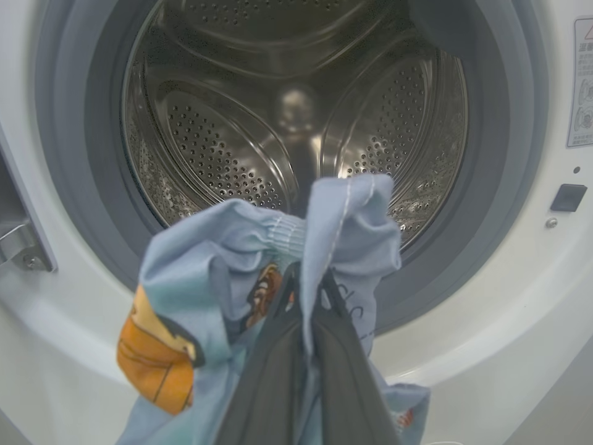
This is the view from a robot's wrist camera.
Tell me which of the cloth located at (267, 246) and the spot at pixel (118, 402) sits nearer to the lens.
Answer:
The cloth located at (267, 246).
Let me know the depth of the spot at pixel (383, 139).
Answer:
55.7 cm.
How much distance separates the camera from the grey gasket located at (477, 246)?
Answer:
23.5 cm.
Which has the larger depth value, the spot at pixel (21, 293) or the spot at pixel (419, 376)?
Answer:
The spot at pixel (419, 376).
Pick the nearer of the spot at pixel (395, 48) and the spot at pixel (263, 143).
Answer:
The spot at pixel (395, 48).
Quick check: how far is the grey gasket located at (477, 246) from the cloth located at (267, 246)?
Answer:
20.7 cm.
